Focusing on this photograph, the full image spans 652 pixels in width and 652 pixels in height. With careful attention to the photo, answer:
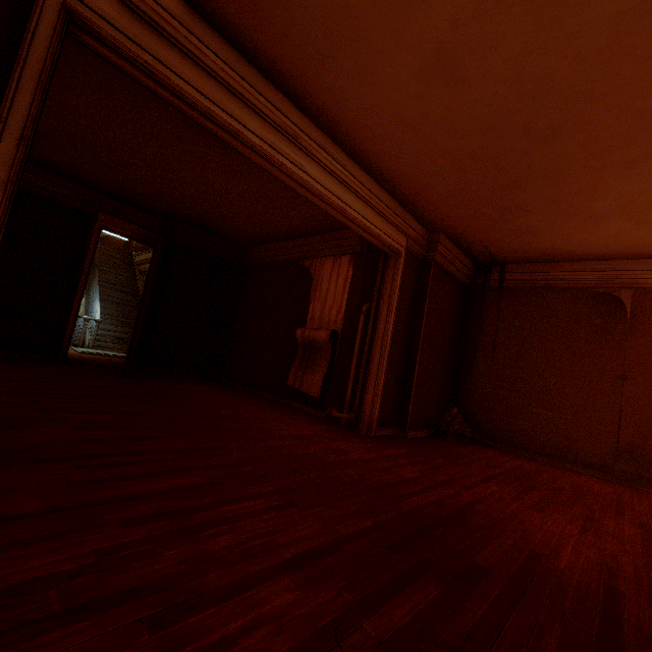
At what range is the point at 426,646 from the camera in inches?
52.2

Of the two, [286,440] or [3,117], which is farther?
[286,440]

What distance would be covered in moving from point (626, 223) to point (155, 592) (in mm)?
6674

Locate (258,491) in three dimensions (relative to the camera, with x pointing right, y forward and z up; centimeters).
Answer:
(-51, 247, -125)

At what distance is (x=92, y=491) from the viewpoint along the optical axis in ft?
6.64

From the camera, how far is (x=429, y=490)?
323 centimetres

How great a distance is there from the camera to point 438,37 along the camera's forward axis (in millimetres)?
2691

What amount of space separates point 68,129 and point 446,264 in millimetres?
6840

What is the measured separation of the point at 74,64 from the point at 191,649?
17.8 feet

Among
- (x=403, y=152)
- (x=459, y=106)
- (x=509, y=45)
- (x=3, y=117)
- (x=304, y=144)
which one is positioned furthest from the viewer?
(x=403, y=152)

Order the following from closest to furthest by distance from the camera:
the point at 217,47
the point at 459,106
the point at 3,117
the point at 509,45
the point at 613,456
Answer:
the point at 3,117 < the point at 509,45 < the point at 217,47 < the point at 459,106 < the point at 613,456

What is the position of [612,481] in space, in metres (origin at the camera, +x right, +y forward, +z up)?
(4.74, 5.39, -2.57)

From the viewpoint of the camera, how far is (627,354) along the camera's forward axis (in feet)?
18.6

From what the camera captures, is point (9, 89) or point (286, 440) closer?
point (9, 89)

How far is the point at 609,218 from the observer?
15.5 ft

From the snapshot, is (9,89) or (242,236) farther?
(242,236)

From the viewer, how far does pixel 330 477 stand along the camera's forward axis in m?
3.07

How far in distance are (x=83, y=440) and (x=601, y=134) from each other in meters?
5.76

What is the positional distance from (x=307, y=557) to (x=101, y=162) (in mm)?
7163

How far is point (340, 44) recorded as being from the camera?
114 inches

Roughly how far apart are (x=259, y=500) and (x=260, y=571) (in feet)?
2.46

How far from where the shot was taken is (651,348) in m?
5.48

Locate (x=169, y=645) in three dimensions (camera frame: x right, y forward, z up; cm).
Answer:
(-54, 113, -110)
